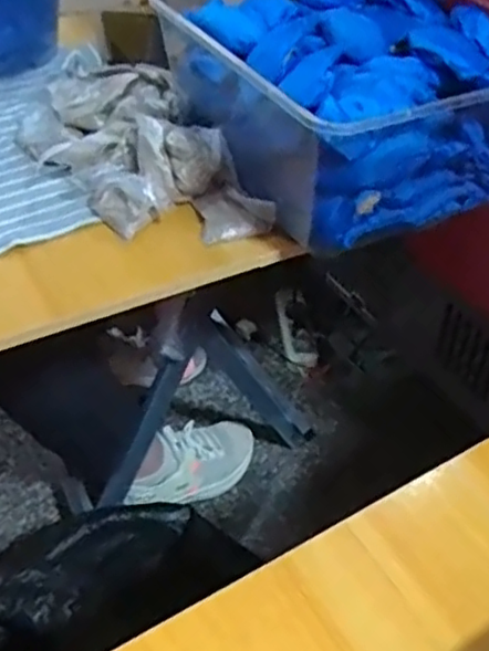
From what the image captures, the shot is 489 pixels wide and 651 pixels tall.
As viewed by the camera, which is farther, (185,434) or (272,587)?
(185,434)

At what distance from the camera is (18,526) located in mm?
1077

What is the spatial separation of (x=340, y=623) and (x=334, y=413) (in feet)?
2.799

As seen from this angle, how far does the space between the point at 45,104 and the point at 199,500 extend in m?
0.582

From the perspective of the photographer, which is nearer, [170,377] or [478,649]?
[478,649]

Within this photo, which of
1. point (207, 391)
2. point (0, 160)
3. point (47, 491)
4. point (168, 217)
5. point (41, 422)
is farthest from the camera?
point (207, 391)

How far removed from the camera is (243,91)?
0.642 metres

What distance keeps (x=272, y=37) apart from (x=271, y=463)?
67.4 centimetres

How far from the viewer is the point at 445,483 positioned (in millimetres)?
484

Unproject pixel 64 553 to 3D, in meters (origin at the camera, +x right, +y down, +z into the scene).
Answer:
(-0.195, 0.249, 0.800)

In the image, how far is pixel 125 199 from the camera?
67.6 centimetres

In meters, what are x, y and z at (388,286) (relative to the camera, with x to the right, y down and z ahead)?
(0.282, -0.075, 1.392)

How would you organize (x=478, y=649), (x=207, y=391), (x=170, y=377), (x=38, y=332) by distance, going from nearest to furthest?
(x=478, y=649)
(x=38, y=332)
(x=170, y=377)
(x=207, y=391)

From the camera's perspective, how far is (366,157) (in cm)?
56.5

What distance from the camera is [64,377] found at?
96.5 cm

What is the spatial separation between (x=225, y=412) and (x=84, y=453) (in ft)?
0.850

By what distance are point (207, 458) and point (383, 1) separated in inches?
26.01

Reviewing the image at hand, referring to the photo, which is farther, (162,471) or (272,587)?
(162,471)

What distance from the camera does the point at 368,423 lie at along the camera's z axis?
4.101 ft

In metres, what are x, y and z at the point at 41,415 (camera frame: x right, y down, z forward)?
(-0.271, 0.120, 0.986)

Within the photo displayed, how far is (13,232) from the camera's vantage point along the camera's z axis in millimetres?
666

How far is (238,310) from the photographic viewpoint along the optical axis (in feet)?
4.580

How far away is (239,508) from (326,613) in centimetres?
68.4
